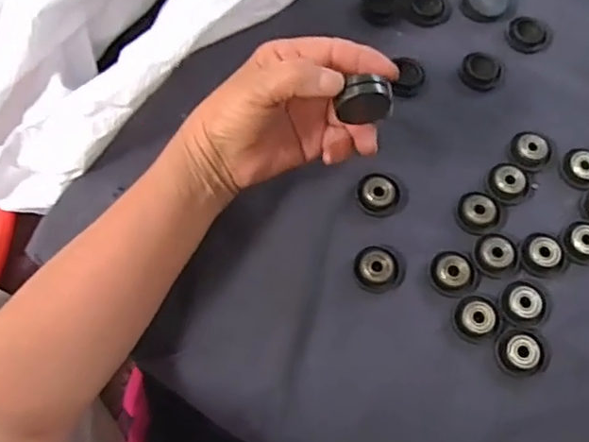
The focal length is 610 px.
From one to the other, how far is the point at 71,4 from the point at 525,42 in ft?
1.30

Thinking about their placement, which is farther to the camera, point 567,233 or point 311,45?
point 567,233

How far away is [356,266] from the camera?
425 mm

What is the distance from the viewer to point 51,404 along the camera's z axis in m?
0.33

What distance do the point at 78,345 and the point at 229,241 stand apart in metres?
0.12

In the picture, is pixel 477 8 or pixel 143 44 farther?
pixel 477 8

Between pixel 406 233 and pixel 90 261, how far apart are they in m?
0.22

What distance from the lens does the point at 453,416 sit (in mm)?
385

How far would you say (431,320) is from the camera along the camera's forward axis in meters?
0.41

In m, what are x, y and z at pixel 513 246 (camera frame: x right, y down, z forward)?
(0.154, 0.019, 0.438)

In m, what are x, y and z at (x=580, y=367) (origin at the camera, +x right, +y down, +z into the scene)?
(0.195, 0.101, 0.415)

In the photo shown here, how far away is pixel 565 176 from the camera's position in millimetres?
471

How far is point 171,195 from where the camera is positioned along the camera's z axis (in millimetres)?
380

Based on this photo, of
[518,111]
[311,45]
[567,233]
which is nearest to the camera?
[311,45]

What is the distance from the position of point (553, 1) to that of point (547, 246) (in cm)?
23.0

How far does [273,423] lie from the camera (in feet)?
1.26

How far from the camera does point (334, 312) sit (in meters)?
0.41

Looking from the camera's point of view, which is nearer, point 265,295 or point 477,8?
point 265,295

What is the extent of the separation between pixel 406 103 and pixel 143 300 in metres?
0.26

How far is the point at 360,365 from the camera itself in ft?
1.31

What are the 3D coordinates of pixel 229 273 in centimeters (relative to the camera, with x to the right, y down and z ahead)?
(-4.5, 3.7, 41.2)

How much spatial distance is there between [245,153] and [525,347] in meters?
0.23

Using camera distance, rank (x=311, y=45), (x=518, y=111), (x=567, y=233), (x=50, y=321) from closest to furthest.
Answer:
(x=50, y=321) < (x=311, y=45) < (x=567, y=233) < (x=518, y=111)
